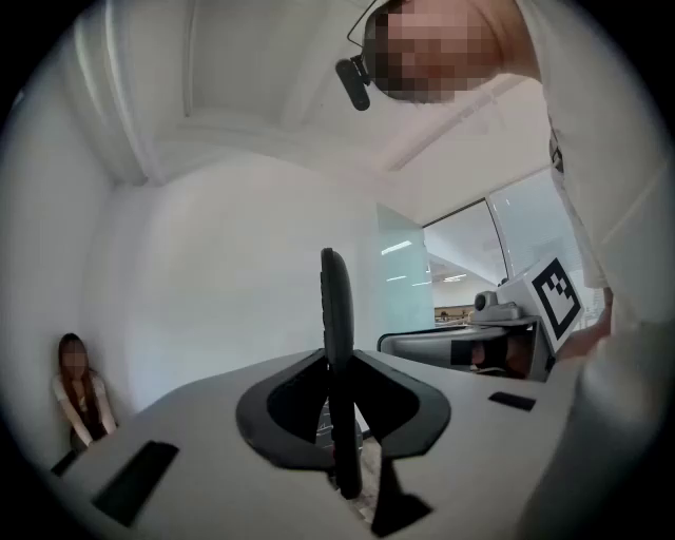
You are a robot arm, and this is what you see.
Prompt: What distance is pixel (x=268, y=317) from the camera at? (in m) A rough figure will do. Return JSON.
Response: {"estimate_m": 0.9}

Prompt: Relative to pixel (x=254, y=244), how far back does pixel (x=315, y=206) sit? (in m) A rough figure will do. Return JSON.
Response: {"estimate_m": 0.3}

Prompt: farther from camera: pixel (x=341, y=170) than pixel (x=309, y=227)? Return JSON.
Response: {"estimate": true}

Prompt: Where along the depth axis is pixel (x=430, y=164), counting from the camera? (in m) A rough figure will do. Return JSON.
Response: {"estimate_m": 1.8}

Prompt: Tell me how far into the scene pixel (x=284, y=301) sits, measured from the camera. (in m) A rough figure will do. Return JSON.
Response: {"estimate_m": 1.0}

